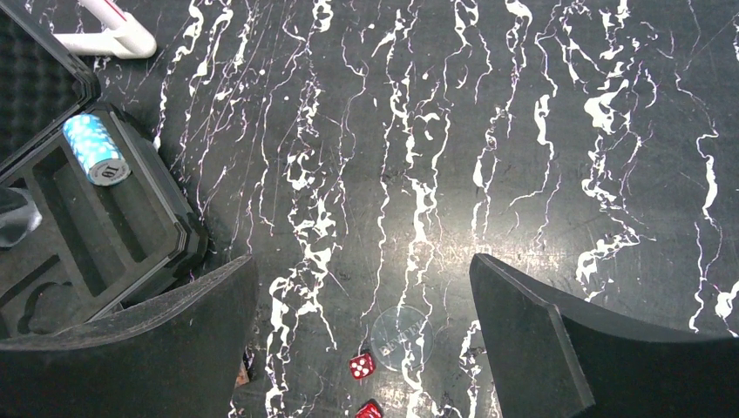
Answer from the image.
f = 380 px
Please compute the straight-line distance between the point at (385, 135) and the point at (461, 241). [centimetres] 13.4 centimeters
Say the depth of the point at (461, 241). [centimetres] 35.8 centimeters
How far is the point at (10, 221) to the point at (531, 232) (centimetres)? 52.7 centimeters
Give the depth of the point at (385, 135) relative to the camera. [centimetres] 39.5 centimeters
What distance separates the point at (531, 232) from the camera (centimetres)? 34.8 centimeters
